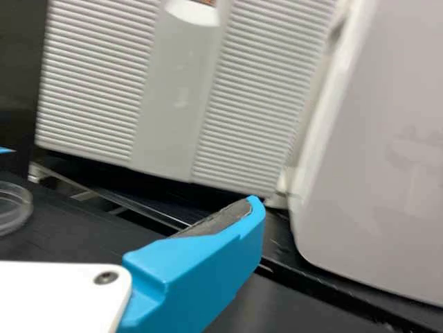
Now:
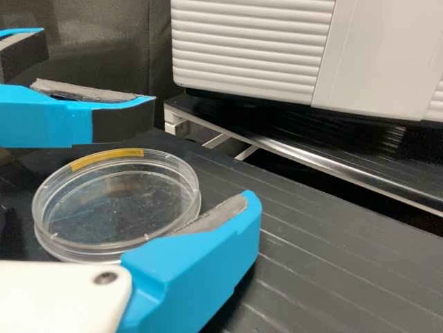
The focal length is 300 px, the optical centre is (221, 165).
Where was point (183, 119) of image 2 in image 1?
[47, 174]
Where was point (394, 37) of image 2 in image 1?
[170, 137]
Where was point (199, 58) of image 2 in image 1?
[59, 133]
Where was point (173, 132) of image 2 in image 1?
[35, 182]
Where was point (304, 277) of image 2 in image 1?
[85, 252]
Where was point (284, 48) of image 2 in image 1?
[113, 134]
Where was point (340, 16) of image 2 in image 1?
[142, 122]
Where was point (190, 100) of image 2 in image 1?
[54, 160]
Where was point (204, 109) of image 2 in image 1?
[65, 168]
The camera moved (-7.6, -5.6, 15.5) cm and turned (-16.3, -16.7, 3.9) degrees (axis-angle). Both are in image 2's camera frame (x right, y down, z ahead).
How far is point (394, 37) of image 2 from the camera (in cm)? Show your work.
Same point in image 1: (170, 137)
Lens distortion: small
Without the rotation = (170, 137) rotated by (16.3, 16.7, -3.9) degrees = (253, 47)
Shift in x = 253 - 394 = -141 px
Pixels from centre = 253 - 221 = 32 px
Depth = (focal length × move right - pixels from centre × move ahead) / shift = (300 × (-7.6) - 32 × 15.5) / (-141) = (-2280 - 496) / (-141) = -2776 / (-141) = 19.7 cm
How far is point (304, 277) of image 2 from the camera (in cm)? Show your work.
Same point in image 1: (85, 252)
Lens distortion: small
Without the rotation = (85, 252) rotated by (16.3, 16.7, -3.9) degrees = (187, 166)
Shift in x = 187 - 304 = -117 px
Pixels from centre = 187 - 221 = -34 px
Depth = (focal length × move right - pixels from centre × move ahead) / shift = (300 × (-7.6) - (-34) × 15.5) / (-117) = (-2280 - (-527)) / (-117) = -1753 / (-117) = 15.0 cm
